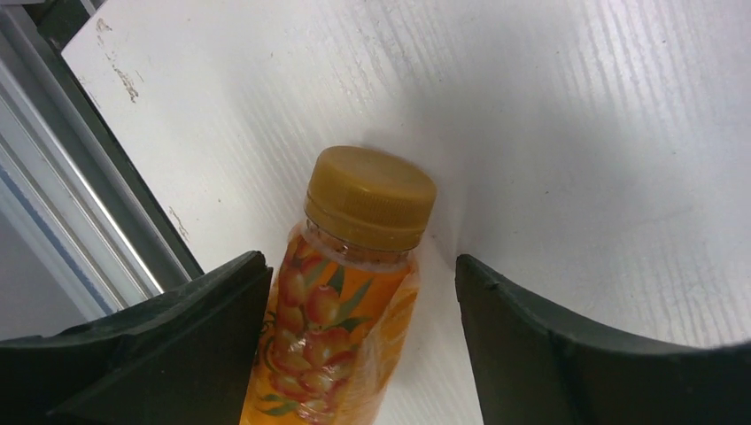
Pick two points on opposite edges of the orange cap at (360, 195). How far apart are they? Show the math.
Physical span ≈ 4.0 cm
Edge pixels: (310, 178), (428, 218)
Span in pixels = √((428 - 310)² + (218 - 178)²) = 125 px
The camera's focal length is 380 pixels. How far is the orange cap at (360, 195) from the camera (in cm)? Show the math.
Distance = focal length × physical span / span in pixels = 380 × 4.0 / 125 = 12.2 cm
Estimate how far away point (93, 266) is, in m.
0.239
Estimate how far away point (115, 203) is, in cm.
21.5
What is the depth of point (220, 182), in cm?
17.9
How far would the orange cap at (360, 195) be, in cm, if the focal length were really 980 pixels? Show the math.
Distance = focal length × physical span / span in pixels = 980 × 4.0 / 125 = 31.4 cm
